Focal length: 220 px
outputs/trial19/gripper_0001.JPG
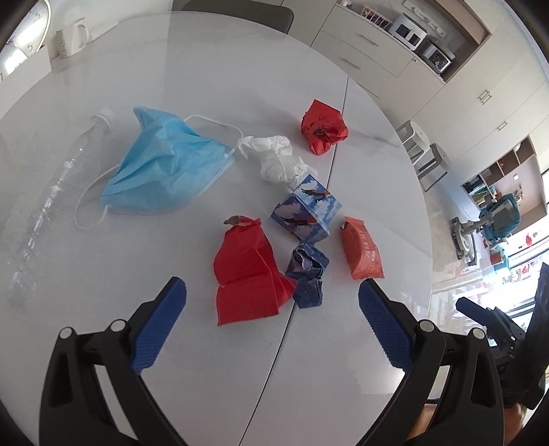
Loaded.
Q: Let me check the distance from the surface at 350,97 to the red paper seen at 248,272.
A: approximately 46.9 centimetres
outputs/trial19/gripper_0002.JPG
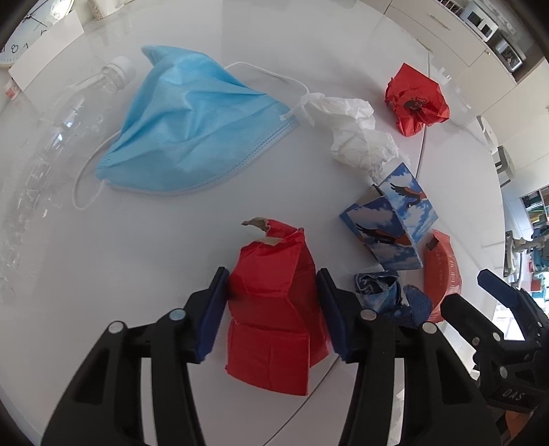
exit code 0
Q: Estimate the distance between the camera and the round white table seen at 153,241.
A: approximately 12.0 centimetres
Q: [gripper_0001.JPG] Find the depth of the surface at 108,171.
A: approximately 17.4 centimetres
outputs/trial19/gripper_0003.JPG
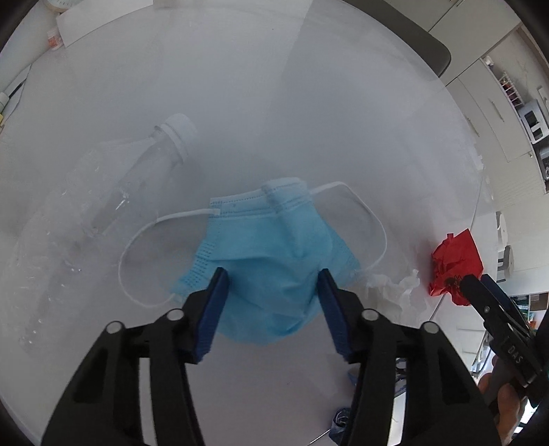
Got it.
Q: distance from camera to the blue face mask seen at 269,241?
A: approximately 11.1 centimetres
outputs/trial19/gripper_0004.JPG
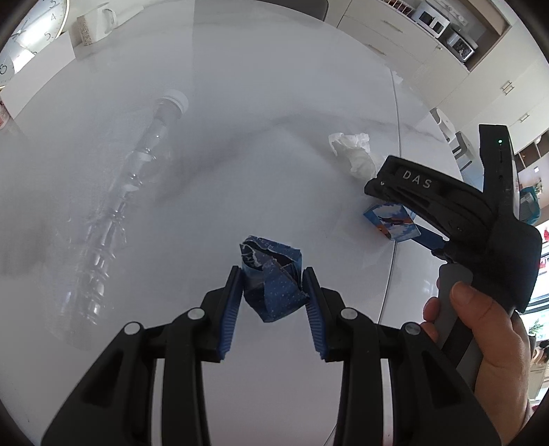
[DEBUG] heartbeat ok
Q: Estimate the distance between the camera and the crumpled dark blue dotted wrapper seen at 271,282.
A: approximately 10.1 centimetres
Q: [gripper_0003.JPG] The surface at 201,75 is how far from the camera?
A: approximately 16.4 centimetres
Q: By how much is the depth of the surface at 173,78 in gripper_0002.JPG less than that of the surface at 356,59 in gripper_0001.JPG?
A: 127.8 centimetres
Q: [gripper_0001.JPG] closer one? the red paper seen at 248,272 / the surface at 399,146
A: the red paper seen at 248,272
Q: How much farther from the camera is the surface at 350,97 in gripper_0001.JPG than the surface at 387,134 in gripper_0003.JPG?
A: 21.6 centimetres
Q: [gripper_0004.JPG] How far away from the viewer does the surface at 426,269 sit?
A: approximately 21.5 centimetres
